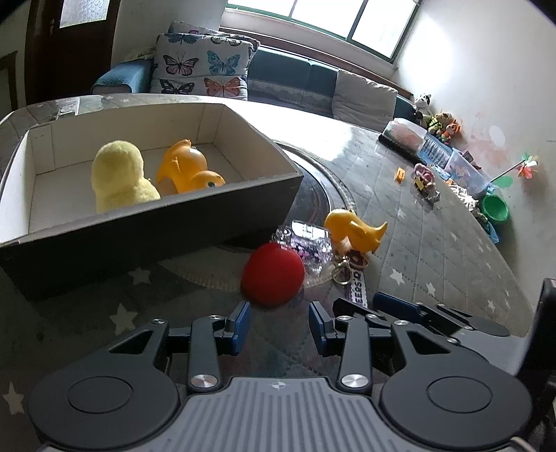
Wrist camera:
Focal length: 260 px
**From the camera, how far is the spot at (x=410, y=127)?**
667 mm.

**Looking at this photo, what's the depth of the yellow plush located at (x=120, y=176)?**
164 mm.

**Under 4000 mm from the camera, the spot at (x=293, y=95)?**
Yes.

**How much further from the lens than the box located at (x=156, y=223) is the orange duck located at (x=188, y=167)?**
59 mm.

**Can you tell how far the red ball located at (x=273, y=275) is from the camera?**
212 mm.

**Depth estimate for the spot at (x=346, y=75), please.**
1686 mm.

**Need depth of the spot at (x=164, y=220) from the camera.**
175 mm.

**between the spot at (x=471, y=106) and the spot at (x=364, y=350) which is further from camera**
The spot at (x=471, y=106).

